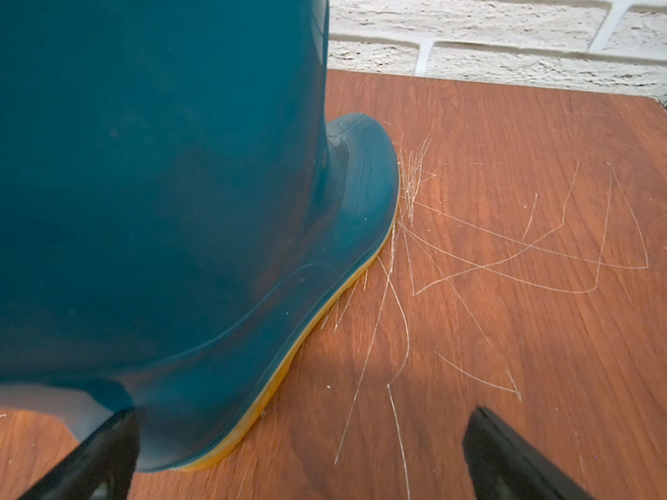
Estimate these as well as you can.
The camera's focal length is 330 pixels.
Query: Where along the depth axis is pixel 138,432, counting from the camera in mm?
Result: That's 83 mm.
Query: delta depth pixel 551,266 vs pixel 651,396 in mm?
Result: Around 40 mm deeper.
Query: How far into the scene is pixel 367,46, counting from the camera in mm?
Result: Maybe 376 mm.
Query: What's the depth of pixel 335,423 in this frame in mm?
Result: 161 mm or so.
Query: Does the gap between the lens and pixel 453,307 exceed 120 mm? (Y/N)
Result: Y.
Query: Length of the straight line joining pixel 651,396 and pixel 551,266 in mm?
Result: ~72 mm
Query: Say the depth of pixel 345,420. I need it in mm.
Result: 162 mm or so.
